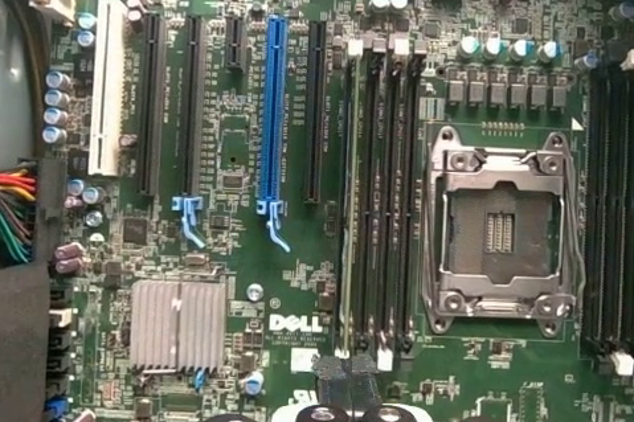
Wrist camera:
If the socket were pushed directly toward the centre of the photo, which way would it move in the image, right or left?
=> left
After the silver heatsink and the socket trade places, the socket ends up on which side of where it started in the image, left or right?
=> left
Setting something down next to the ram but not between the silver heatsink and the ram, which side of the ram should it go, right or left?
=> right
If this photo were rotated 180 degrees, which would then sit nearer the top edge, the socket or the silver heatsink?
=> the silver heatsink
